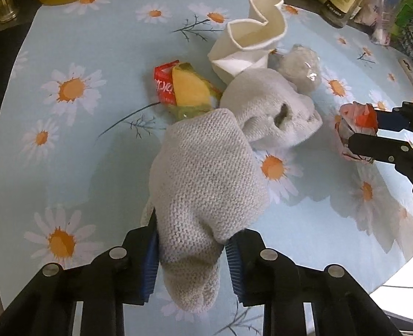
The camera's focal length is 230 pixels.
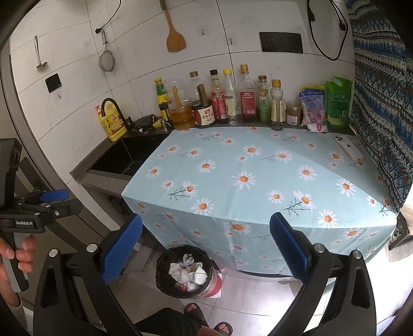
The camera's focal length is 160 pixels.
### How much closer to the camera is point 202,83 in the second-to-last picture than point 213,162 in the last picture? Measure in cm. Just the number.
32.0

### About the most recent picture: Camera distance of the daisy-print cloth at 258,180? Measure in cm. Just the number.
40.1

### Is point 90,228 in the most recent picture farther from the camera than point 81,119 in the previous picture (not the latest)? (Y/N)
Y

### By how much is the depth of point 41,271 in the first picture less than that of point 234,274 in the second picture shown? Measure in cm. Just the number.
86.7

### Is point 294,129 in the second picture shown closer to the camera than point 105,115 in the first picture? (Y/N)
N

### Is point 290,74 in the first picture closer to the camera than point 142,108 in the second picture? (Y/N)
Y

